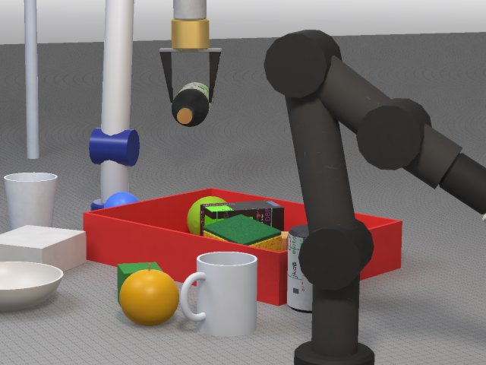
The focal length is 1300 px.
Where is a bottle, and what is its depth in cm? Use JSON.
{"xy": [192, 103], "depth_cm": 265.0}
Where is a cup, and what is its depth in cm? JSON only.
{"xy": [30, 198], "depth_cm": 211.8}
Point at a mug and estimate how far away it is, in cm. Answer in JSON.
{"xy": [223, 293], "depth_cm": 165.0}
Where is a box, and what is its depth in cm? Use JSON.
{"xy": [44, 246], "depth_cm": 192.0}
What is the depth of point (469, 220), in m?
2.38
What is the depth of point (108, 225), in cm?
201.2
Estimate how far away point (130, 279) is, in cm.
168.6
